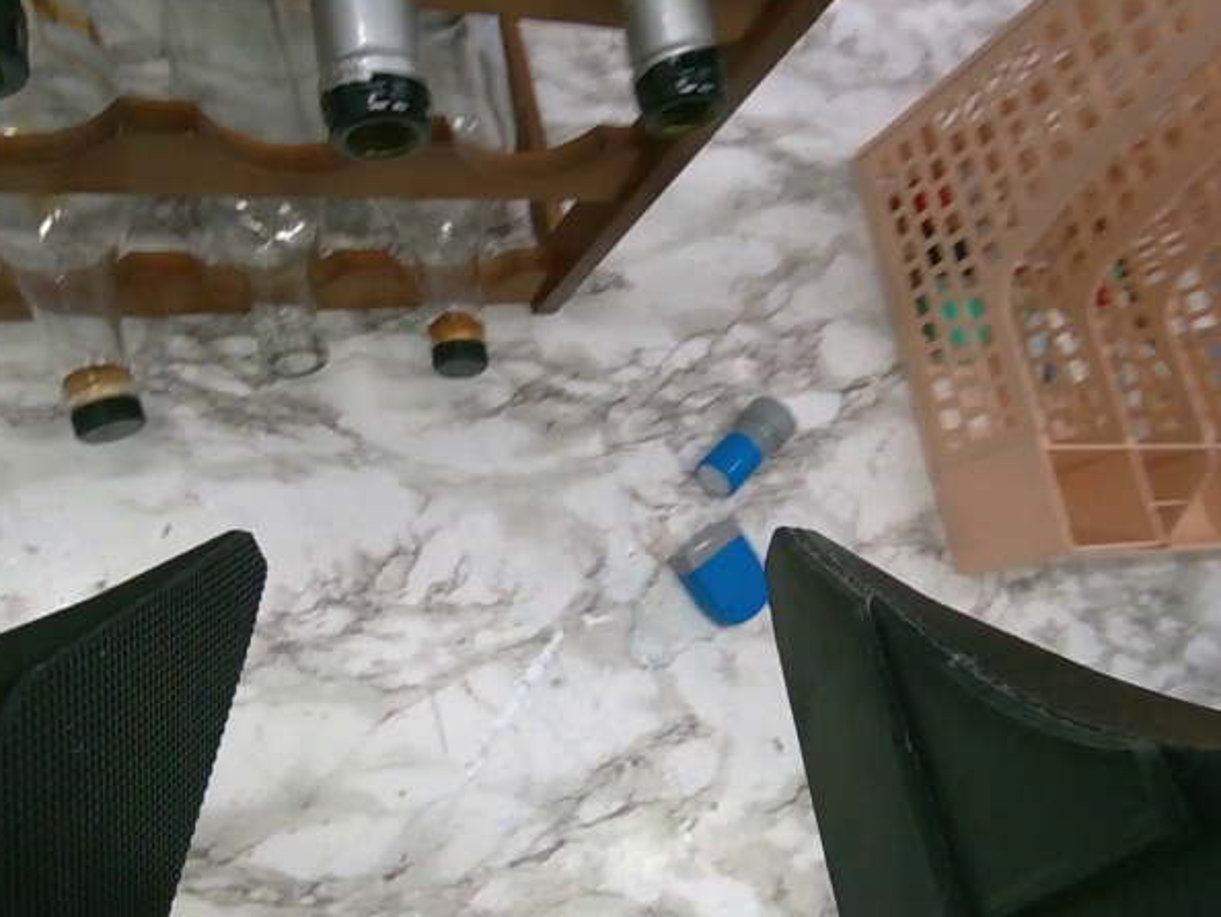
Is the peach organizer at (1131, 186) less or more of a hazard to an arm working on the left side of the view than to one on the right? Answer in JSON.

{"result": "less"}

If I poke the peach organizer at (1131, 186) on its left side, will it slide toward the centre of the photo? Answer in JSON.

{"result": "no"}

